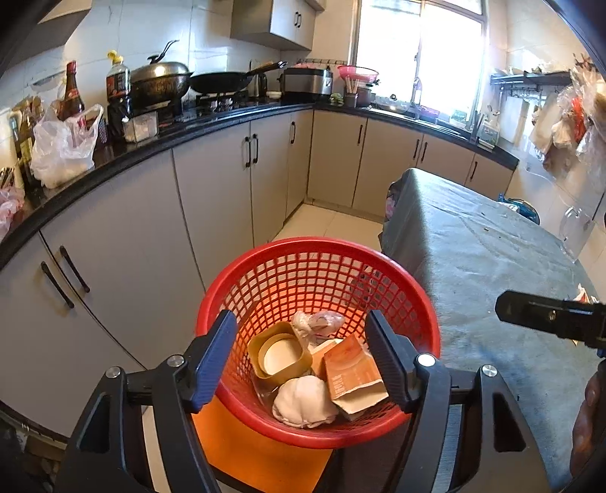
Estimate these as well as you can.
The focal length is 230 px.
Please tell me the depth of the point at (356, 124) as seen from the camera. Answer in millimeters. 1291 millimeters
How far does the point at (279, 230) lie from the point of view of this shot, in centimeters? 145.5 centimeters
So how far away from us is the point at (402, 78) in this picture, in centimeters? 138.8 centimeters
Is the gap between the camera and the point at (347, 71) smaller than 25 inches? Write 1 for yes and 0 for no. 0
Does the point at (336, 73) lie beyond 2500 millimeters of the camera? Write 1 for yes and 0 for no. 0
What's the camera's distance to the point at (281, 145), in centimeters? 109.0 centimeters
